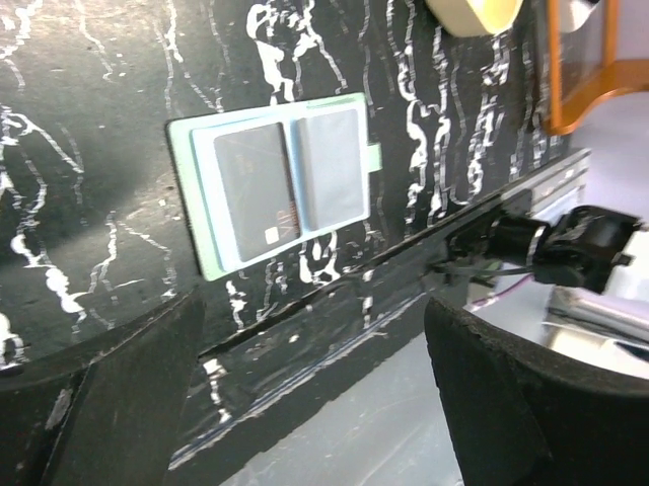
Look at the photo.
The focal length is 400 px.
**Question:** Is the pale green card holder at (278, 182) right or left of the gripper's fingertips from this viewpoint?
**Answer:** left

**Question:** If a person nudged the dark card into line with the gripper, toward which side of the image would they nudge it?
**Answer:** right

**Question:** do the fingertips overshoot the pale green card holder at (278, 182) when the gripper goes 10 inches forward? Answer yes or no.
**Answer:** yes

